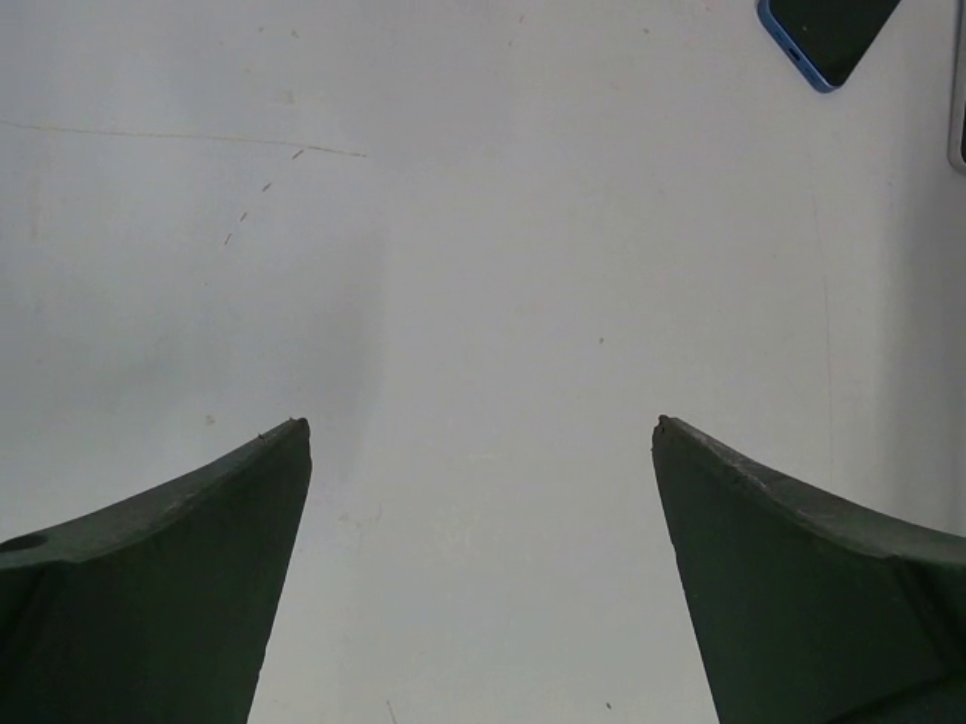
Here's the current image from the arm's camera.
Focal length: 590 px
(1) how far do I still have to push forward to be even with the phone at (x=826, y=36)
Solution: 28.7 cm
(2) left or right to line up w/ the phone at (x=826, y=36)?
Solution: right
